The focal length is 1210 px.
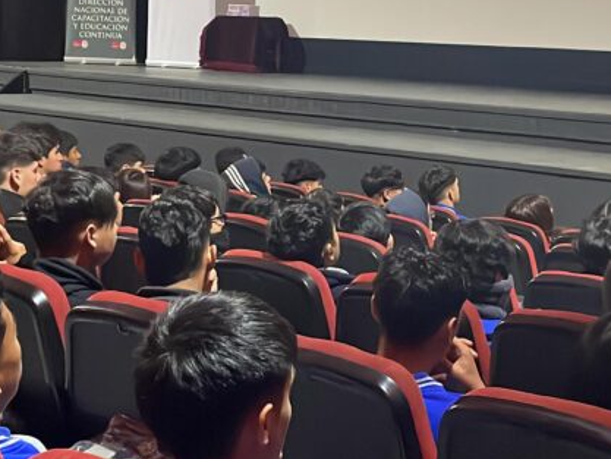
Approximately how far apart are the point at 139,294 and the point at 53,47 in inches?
343

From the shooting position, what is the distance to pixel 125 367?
216 cm

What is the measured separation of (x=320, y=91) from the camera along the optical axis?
8.05 m

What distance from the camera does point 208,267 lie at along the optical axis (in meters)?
2.80

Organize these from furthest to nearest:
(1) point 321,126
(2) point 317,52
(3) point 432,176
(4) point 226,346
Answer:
(2) point 317,52, (1) point 321,126, (3) point 432,176, (4) point 226,346

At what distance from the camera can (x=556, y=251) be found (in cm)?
398

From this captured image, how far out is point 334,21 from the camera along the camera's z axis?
9.86 m

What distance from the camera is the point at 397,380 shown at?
1715 mm

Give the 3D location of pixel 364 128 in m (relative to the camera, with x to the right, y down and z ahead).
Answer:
(0.37, -0.64, 7.60)

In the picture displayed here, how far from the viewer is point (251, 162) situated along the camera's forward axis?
573 centimetres

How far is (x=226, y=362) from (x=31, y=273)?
4.04ft

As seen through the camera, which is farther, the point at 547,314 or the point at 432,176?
the point at 432,176

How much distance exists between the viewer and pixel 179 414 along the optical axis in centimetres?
142

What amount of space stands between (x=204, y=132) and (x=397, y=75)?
2521 mm

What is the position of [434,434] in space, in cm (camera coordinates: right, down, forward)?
(20, 32, 189)

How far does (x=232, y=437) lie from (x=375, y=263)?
2203mm

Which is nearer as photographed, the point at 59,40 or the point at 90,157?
the point at 90,157

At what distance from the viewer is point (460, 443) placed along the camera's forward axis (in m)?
1.60

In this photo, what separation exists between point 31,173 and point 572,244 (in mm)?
1921

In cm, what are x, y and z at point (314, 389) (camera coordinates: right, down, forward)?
(1, 24, 182)

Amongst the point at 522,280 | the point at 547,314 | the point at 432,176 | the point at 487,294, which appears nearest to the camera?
the point at 547,314

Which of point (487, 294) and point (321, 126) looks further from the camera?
point (321, 126)

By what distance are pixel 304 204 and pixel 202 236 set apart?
0.54 meters
